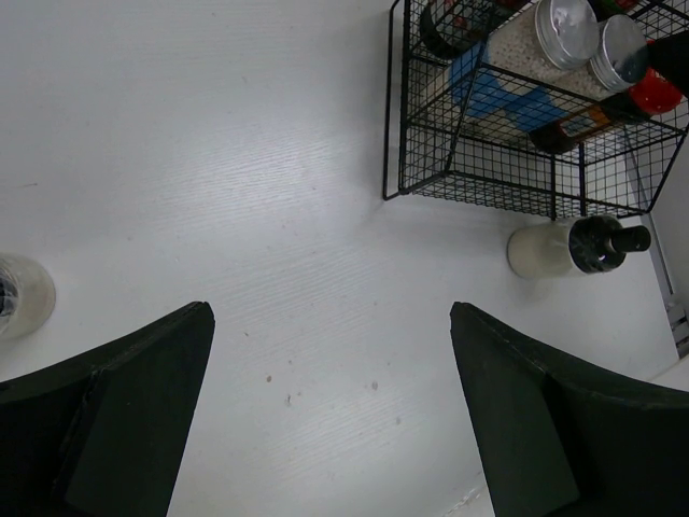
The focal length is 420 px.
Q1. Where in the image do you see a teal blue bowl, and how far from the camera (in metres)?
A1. I can't spot any teal blue bowl.

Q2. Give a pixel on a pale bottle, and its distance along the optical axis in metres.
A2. (16,296), 0.251m

